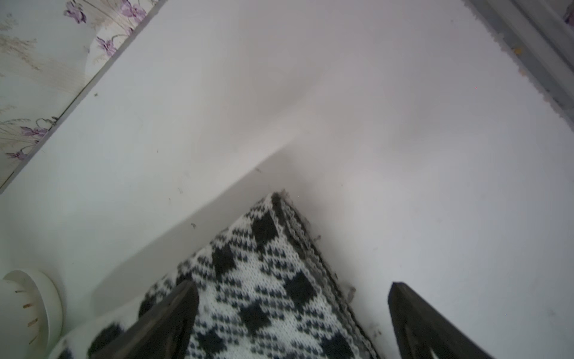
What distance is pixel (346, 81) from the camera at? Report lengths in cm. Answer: 17.2 cm
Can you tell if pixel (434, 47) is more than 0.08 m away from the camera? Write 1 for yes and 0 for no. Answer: 1
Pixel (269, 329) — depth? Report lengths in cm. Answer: 14.1 cm
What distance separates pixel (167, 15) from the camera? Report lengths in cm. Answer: 22.2 cm
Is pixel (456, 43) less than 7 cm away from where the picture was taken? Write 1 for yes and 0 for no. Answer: 0
